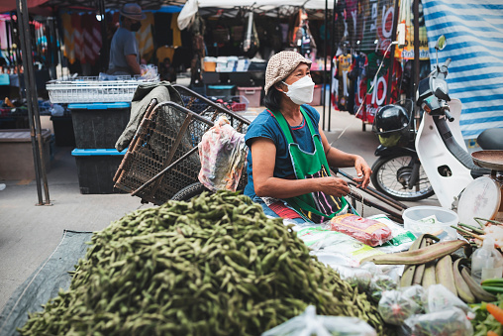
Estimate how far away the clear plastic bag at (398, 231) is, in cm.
244.9
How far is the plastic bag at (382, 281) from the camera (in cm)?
187.3
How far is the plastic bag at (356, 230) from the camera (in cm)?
239.1
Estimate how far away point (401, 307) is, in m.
1.654
